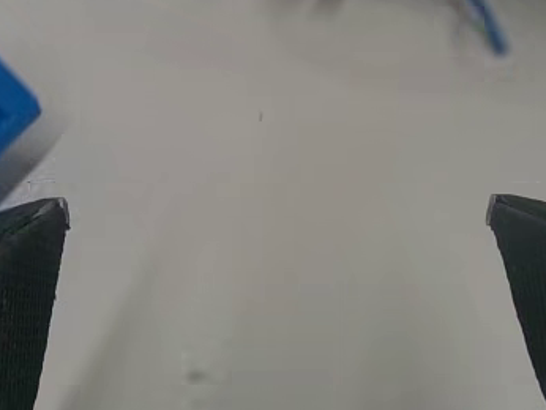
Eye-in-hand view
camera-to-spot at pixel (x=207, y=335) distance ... 190 mm
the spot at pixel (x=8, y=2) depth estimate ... 347 mm
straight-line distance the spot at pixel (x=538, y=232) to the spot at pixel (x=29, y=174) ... 196 mm
